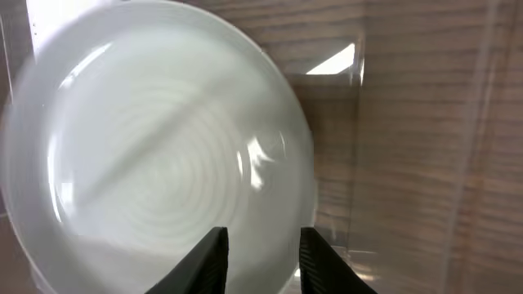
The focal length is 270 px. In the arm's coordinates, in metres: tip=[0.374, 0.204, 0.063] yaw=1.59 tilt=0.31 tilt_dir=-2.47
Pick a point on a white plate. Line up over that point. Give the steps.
White plate: at (158, 143)
Going straight down, the gripper lands at: (280, 184)
Offset right in the picture ≈ -0.077 m
Offset up in the picture ≈ 0.021 m
Picture right, in the arm's axes = (cos(yaw), sin(yaw)) = (cos(1.59), sin(1.59)) = (-0.019, 1.000)
Picture up, in the arm's axes = (-sin(yaw), cos(yaw)) = (-1.000, -0.019)
Move = offset right × picture right + offset up × picture up = -0.077 × (-0.019, 1.000) + 0.021 × (-1.000, -0.019) = (-0.020, -0.077) m
New position = tip + move = (0.374, 0.204) + (-0.020, -0.077) = (0.354, 0.127) m
Length of the move = √((-0.020)² + (-0.077)²) = 0.080 m
Already lined up (within 0.02 m)? 0.080 ≥ 0.02, so no
